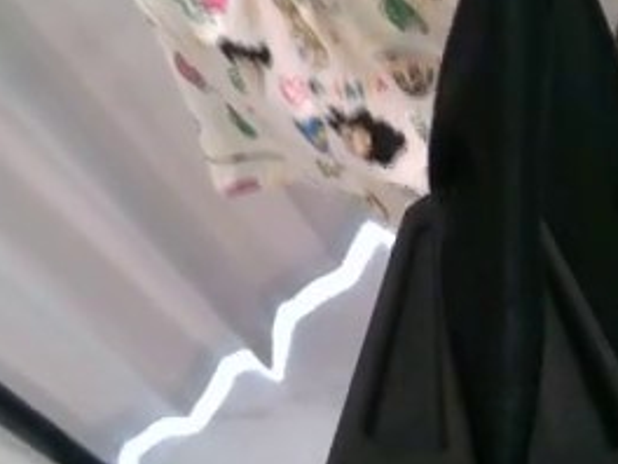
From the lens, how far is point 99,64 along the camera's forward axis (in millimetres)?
1229

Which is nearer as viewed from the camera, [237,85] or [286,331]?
[237,85]

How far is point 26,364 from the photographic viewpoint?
1388 millimetres

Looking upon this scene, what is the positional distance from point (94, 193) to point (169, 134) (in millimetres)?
159

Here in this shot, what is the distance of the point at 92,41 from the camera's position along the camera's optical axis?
47.52 inches

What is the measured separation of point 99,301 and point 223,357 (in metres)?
0.33

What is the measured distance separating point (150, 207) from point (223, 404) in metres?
0.45

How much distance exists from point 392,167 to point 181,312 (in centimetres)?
97.6

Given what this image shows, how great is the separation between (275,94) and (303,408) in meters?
0.99

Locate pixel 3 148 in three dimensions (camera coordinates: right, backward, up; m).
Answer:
(-0.450, -1.199, 0.124)

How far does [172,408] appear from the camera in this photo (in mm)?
1630

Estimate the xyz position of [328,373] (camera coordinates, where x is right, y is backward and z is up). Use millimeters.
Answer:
(44, -1533, -283)

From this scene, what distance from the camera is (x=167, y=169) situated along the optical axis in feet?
4.54

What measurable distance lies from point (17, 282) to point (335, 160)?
0.83 m

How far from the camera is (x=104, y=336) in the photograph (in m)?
1.46

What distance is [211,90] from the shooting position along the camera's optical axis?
65.9 cm

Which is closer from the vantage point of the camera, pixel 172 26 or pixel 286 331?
pixel 172 26

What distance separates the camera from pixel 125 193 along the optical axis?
1.36m

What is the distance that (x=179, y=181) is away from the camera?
4.629ft

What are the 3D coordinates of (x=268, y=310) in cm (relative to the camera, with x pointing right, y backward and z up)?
(-8.2, -167.0, -17.0)
